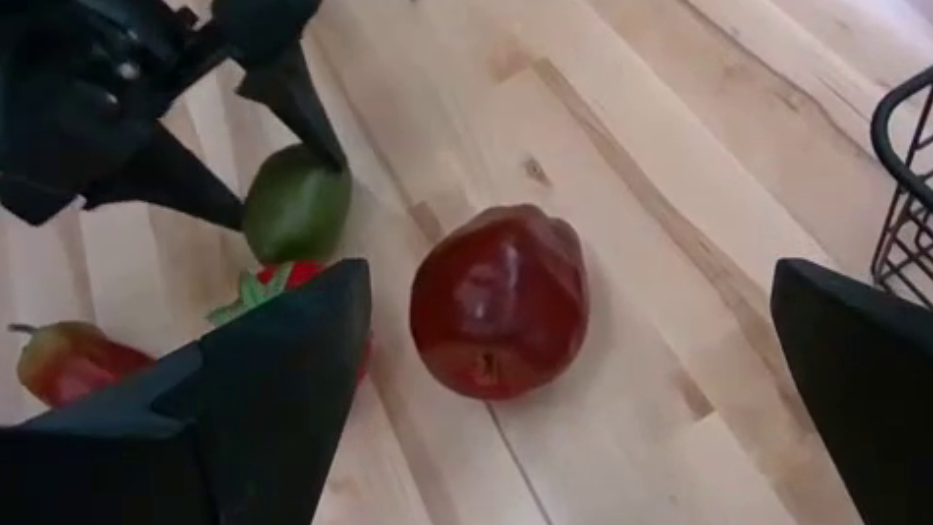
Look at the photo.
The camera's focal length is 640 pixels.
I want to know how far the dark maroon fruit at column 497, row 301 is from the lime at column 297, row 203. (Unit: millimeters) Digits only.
135

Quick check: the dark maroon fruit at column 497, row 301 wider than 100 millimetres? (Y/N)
N

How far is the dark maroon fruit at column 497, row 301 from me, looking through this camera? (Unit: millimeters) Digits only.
249

